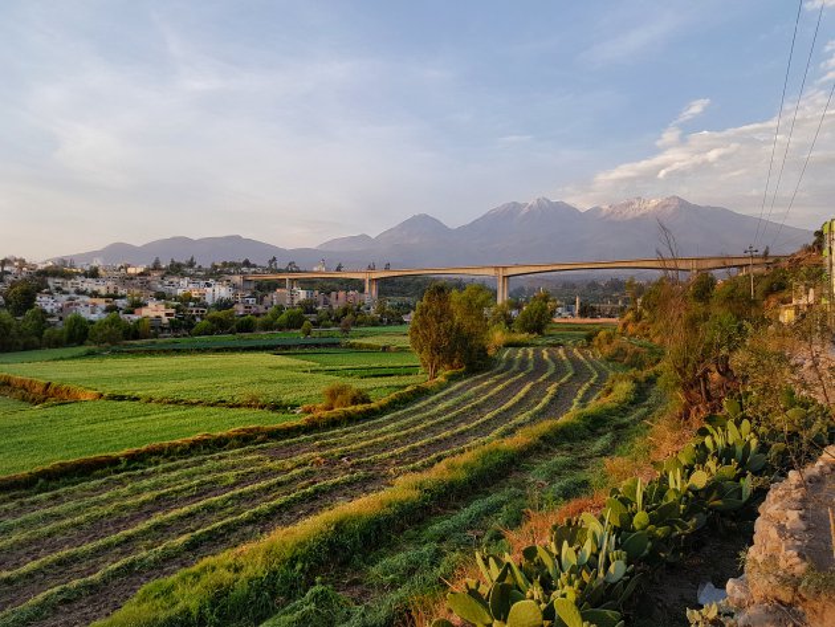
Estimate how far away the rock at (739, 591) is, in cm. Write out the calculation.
Endpoints: (741, 575), (741, 607)
Actual size ~ 30.0 cm
Apparent size = 607 - 575 = 32 px
Focal length ~ 540 px
Distance from the camera = focal length * actual size / apparent size = 540 * 30.0 / 32 = 506.2 cm
